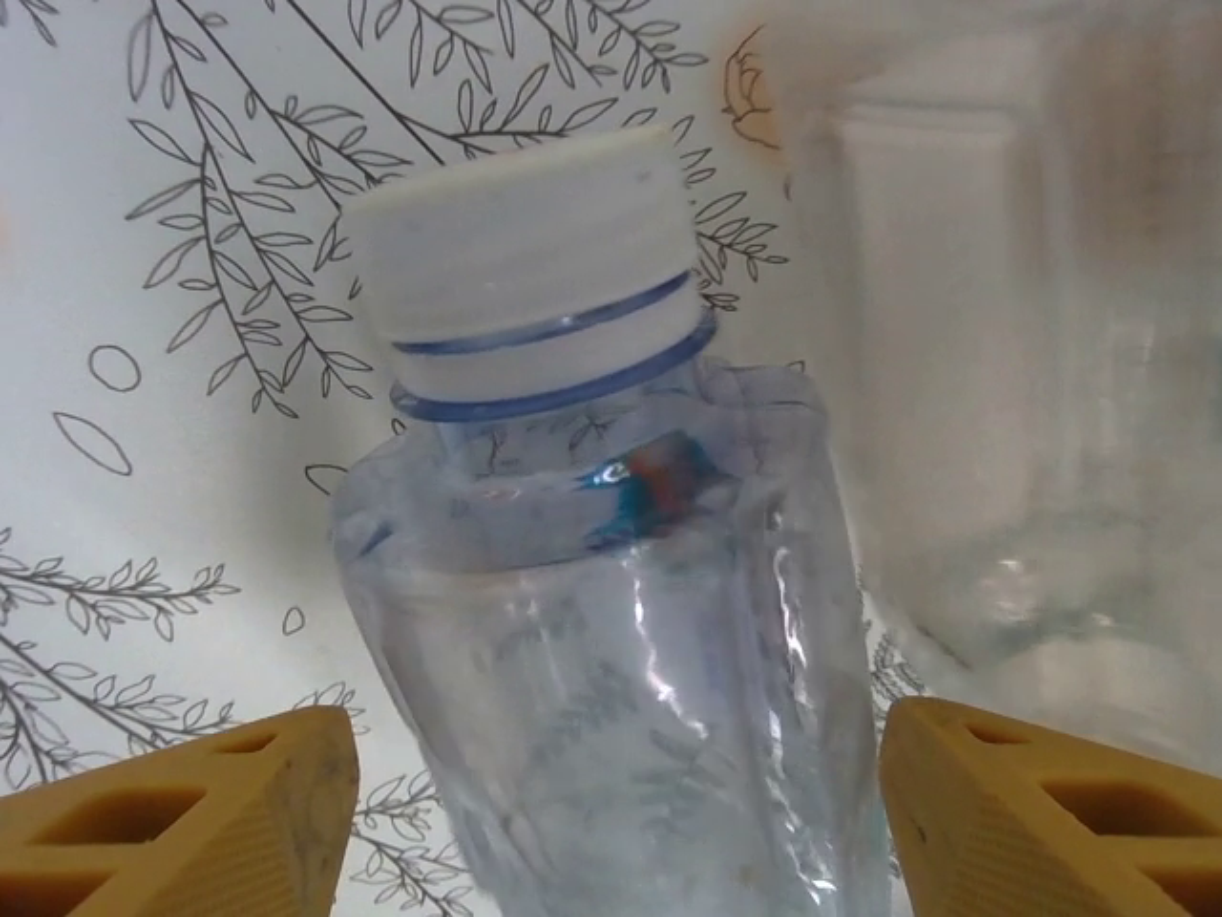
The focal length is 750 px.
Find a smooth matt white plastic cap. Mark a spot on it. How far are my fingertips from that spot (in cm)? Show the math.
Where the fingertips would meet: at (618, 738), depth: about 9.3 cm
Smooth matt white plastic cap: at (526, 230), depth: about 9.4 cm
Ahead = object depth - fingertip depth = 9.4 - 9.3 = 0.1 cm
Right of the fingertips: about -1.1 cm
Down from the fingertips: about -6.3 cm
Total distance = sqrt(ahead^2 + right^2 + down^2) = sqrt(0.1^2 + (-1.1)^2 + (-6.3)^2) = 6.4 cm
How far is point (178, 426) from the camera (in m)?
0.100
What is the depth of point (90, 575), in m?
0.106
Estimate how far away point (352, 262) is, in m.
0.097
